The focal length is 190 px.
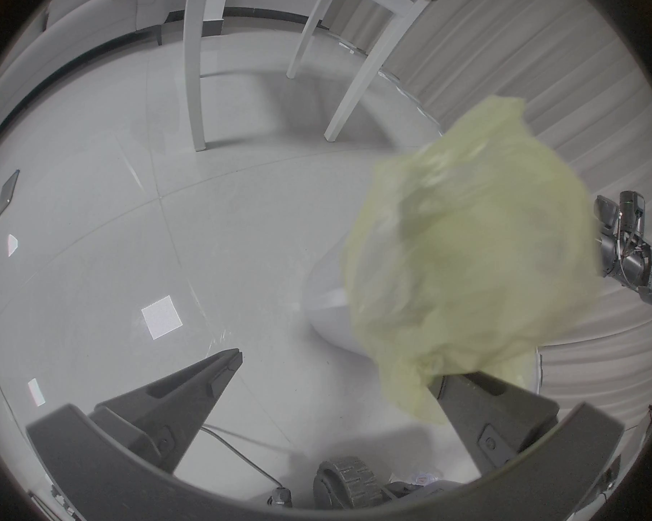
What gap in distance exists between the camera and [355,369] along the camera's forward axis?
326 mm

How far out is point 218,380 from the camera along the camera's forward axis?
7.2 centimetres

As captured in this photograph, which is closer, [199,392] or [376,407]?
[199,392]

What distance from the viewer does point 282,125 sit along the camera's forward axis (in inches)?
16.43

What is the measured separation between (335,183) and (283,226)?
0.587 feet

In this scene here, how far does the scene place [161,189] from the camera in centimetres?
26.1

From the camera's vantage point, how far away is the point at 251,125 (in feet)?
1.24

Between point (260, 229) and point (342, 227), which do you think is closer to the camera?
point (260, 229)

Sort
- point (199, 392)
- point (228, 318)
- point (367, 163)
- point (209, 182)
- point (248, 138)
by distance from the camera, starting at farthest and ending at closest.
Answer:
point (367, 163)
point (248, 138)
point (209, 182)
point (228, 318)
point (199, 392)

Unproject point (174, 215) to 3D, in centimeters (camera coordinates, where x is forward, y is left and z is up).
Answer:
(26.5, 26.5, 7.9)

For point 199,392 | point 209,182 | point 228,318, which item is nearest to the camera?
point 199,392

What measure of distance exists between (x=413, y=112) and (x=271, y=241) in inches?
46.95

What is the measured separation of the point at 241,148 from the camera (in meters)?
0.35

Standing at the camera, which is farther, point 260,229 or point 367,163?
point 367,163

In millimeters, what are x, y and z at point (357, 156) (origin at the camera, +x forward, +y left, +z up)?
(493, -93, 299)

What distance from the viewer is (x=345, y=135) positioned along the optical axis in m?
0.50

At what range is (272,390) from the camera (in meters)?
0.26

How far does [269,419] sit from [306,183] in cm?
45.9

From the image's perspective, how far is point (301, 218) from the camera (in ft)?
1.20

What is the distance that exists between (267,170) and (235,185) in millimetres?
80

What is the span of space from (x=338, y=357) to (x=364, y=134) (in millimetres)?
656

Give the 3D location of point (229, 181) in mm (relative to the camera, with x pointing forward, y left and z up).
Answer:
(322, 189, 155)

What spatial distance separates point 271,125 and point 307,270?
1.263ft
